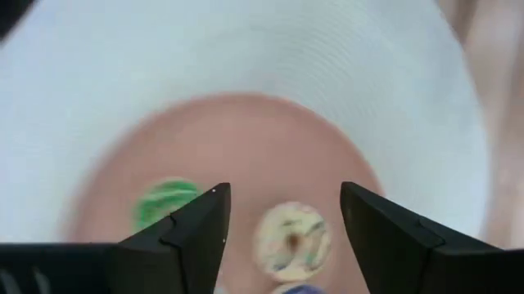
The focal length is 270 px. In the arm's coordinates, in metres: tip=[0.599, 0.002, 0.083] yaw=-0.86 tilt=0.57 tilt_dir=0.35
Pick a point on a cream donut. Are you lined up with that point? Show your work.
Cream donut: at (293, 237)
Spot straight below the gripper: (258, 198)
Gap right in the image ≈ 0.023 m
Gap up in the image ≈ -0.025 m
Image right, in the arm's axes = (cos(yaw), sin(yaw)) = (cos(-0.86), sin(-0.86)) = (0.652, -0.758)
Image up, in the arm's axes = (-sin(yaw), cos(yaw)) = (0.758, 0.652)
Move = gap right × image right + gap up × image up = 0.023 × (0.652, -0.758) + (-0.025) × (0.758, 0.652) = (-0.004, -0.034) m
New position = tip + move = (0.599, 0.002) + (-0.004, -0.034) = (0.595, -0.032) m
Distance to move = √((-0.004)² + (-0.034)²) = 0.034 m
Lined up (within 0.02 m)? 0.034 ≥ 0.02, so no
